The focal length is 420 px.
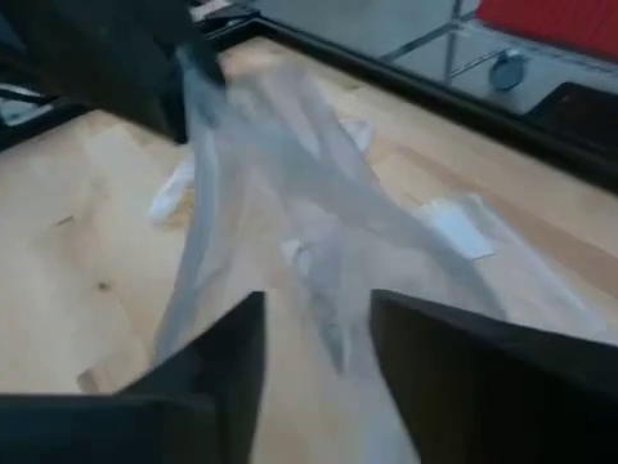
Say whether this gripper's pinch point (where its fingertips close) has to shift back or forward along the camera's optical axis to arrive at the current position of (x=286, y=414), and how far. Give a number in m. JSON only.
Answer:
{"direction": "forward", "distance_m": 0.112}

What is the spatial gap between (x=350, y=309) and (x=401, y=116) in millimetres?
217

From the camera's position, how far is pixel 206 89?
5.9 centimetres

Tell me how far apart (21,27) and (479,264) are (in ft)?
0.876

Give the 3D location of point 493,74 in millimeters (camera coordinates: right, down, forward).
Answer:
(714, -613, 1670)

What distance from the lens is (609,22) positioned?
1013 mm

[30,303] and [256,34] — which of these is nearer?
[30,303]

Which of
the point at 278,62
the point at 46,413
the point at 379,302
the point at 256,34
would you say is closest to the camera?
the point at 46,413

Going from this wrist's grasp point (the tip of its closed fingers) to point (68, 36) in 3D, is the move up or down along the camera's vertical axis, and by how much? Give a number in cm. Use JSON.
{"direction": "up", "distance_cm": 4.9}

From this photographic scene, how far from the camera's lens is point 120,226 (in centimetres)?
33.5

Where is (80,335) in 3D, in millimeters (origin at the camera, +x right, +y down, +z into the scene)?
(-153, 69, 267)

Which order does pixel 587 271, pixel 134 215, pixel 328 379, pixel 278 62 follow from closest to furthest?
pixel 328 379 < pixel 587 271 < pixel 134 215 < pixel 278 62

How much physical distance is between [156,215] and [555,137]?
32.0cm

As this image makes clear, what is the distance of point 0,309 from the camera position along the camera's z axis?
287 mm

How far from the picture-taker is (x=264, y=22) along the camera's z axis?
0.552m

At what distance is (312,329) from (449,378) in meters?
0.195

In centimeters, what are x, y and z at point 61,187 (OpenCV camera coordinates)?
(-23.7, -4.2, 38.0)

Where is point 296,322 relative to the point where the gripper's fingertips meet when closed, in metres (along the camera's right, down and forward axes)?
(-0.010, 0.037, 0.148)

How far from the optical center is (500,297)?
0.848ft

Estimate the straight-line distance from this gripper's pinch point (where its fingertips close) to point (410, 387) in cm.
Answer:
3.4

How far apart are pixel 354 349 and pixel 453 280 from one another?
0.257ft

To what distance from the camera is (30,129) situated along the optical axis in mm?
445

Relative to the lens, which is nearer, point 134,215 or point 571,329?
point 571,329

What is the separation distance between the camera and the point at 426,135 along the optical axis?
1.227 feet

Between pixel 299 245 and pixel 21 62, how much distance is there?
227 mm

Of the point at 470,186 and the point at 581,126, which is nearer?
the point at 470,186

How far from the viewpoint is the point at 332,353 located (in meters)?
0.242
